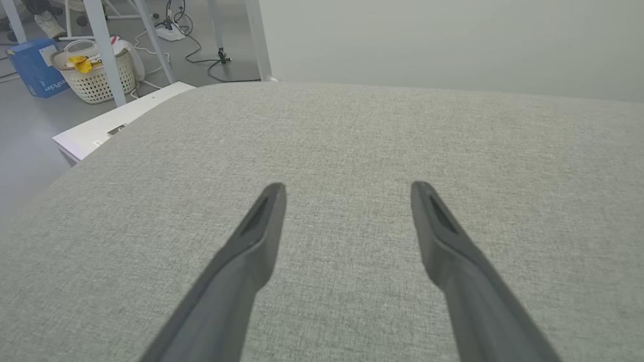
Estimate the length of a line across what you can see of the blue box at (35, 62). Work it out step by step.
Actual size: about 18.8 cm
Edge pixels: (29, 41), (47, 97)
Apparent size = sqrt((47 - 29)^2 + (97 - 41)^2) = 59 px
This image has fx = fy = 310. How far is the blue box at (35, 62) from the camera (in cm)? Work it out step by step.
Distance from the camera = focal length * actual size / apparent size = 310 * 18.8 / 59 = 98.8 cm
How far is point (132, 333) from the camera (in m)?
0.143
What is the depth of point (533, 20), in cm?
44.7
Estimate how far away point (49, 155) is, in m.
0.844
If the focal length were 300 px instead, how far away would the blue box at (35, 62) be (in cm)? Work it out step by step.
Distance from the camera = focal length * actual size / apparent size = 300 * 18.8 / 59 = 95.6 cm
